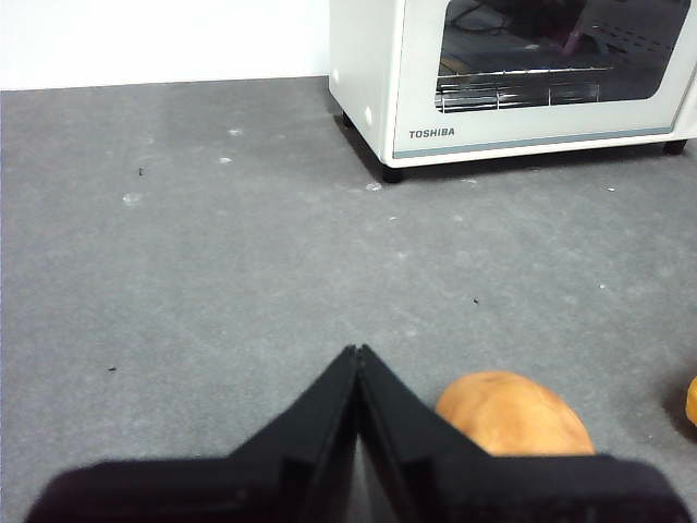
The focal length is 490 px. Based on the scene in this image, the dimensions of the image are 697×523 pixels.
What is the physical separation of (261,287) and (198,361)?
0.232ft

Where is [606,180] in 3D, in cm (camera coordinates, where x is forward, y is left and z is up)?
(47.6, -23.9, 7.9)

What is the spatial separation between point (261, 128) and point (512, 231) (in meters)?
0.306

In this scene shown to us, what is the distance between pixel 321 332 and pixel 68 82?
1.851ft

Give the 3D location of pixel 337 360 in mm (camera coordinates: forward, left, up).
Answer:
(120, 5, -24)

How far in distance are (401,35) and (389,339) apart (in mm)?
224

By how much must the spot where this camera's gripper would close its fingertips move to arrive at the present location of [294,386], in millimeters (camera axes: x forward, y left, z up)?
(142, 34, -37)

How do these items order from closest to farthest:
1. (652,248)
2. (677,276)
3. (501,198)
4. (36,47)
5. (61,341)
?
(61,341), (677,276), (652,248), (501,198), (36,47)

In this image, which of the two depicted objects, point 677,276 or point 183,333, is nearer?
point 183,333

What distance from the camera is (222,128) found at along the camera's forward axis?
55.0cm

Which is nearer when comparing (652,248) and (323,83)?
(652,248)

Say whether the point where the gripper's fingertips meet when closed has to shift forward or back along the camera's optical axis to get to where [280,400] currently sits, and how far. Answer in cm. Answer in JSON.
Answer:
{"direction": "forward", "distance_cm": 13.5}

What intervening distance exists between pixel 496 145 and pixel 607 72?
112mm

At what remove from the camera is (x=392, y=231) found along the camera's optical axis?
392 millimetres

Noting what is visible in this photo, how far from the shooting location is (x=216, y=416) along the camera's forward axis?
0.248 m

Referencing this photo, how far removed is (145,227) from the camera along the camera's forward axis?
383 mm

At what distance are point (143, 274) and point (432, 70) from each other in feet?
0.863

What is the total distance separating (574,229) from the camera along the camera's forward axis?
40.2 centimetres

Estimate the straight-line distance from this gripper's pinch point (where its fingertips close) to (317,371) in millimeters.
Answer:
156

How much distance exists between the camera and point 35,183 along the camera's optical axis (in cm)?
43.2

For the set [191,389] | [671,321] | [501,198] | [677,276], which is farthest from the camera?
[501,198]

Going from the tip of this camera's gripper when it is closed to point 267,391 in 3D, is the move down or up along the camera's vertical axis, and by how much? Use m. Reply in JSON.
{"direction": "down", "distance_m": 0.039}

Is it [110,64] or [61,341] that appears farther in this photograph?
[110,64]

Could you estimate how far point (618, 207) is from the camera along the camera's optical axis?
433mm

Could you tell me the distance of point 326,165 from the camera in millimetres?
484

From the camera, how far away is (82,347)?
0.927 feet

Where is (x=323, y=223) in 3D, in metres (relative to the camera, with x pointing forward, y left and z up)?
(0.398, 0.027, 0.031)
